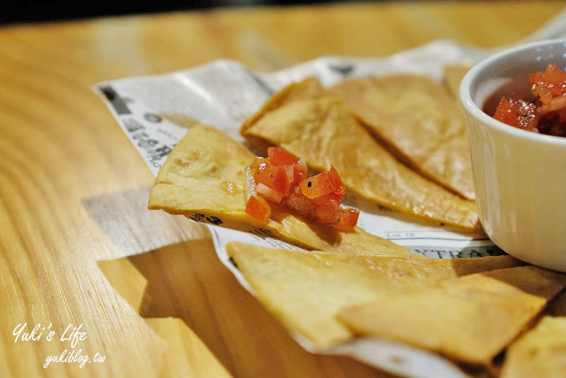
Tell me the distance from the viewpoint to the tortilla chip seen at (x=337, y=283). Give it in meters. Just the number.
0.264
